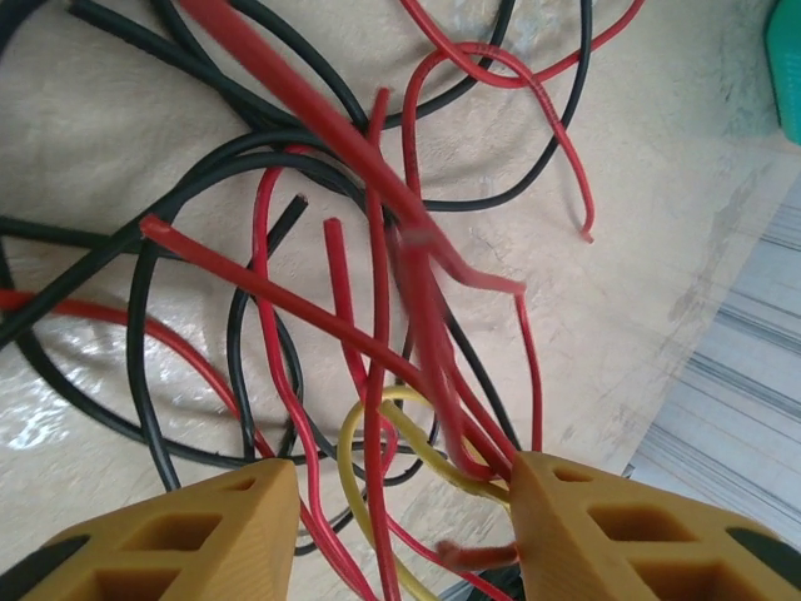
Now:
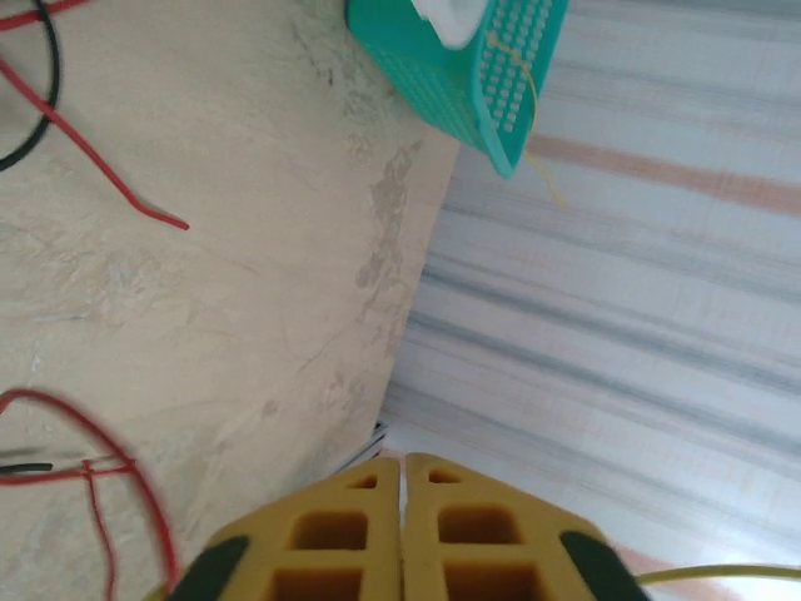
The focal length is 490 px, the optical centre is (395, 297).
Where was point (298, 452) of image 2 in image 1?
hidden
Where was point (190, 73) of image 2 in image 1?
[635, 95]
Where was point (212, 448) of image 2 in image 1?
hidden
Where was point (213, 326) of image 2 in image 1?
[563, 347]
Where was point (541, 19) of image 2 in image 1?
out of view
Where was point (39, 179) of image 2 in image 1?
[515, 200]
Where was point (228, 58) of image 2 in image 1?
[665, 77]
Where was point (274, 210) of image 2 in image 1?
[640, 236]
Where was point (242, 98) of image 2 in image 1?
[659, 119]
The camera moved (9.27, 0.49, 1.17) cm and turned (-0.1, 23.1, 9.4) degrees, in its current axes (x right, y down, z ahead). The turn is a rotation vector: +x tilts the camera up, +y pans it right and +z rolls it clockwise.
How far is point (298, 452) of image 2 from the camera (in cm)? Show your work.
In image 1: hidden, so can't triangulate
Depth: about 47.9 cm
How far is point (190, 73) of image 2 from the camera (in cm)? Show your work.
In image 1: (635, 95)
Lens distortion: small
With the camera's turn undone = (635, 95) rotated by (0.1, -23.1, -9.4) degrees = (390, 94)
Parallax in x = 390 - 190 = 200 px
Pixels from centre = 390 - 395 = -5 px
Depth = (focal length * move right - pixels from centre * move ahead) / parallax = (490 * 9.27 - (-5) * 1.17) / 200 = (4542.3 - (-5.85)) / 200 = 4548.15 / 200 = 22.7 cm
